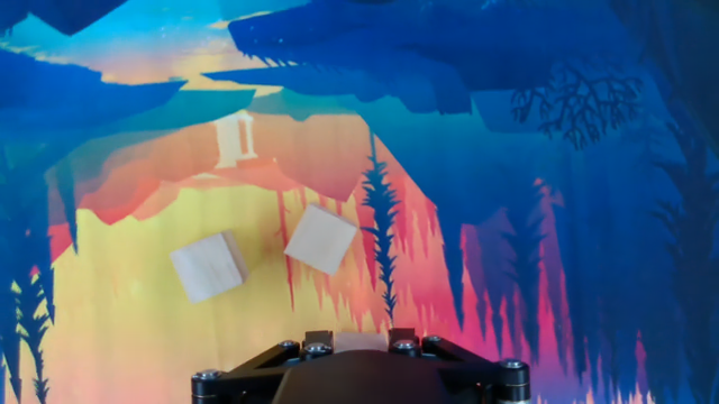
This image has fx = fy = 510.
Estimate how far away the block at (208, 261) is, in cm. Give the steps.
Real size ≈ 3.0 cm
Edges: (199, 240), (221, 292)
Size in pixels = √((221 − 199)² + (292 − 240)²) = 56 px
Depth = focal length × real size ÷ size in pixels = 510 × 3.0 ÷ 56 = 27.3 cm
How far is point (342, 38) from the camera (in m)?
0.297
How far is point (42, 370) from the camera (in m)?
0.298
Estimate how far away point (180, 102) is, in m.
0.294
